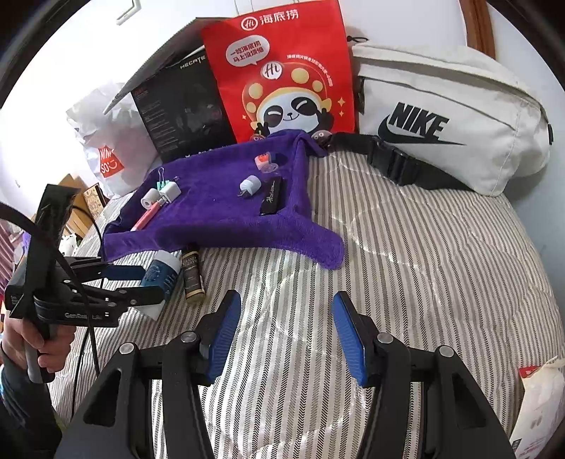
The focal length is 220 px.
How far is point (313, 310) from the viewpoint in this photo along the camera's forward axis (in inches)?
6.95

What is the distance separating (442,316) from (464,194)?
0.195 m

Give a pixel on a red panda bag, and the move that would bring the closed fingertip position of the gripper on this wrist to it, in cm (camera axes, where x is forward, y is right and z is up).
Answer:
[283, 71], offset (14.2, -0.8, 30.8)

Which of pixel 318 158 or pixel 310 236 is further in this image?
pixel 318 158

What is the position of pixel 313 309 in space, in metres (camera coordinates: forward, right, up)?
(0.177, 0.022, -0.059)

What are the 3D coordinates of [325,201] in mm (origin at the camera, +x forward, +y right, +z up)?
(266, 48, 48)

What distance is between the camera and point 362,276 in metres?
0.187

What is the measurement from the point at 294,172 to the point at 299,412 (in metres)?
0.250

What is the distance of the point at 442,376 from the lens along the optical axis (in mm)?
48

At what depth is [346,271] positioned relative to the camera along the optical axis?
0.194m

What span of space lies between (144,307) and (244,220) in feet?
0.448

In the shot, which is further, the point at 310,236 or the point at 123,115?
the point at 123,115

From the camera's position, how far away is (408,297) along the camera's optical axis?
0.163 metres

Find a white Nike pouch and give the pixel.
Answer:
[448,120]

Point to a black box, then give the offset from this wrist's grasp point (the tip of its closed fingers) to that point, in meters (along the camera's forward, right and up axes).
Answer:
(180, 106), offset (0.208, -0.215, 0.305)

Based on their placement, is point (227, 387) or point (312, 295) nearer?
point (227, 387)

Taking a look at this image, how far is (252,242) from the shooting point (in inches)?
9.02

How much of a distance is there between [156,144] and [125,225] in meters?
0.223

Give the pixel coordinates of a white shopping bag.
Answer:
(106, 141)

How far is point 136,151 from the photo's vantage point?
384 millimetres

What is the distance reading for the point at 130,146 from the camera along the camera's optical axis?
1.197 feet
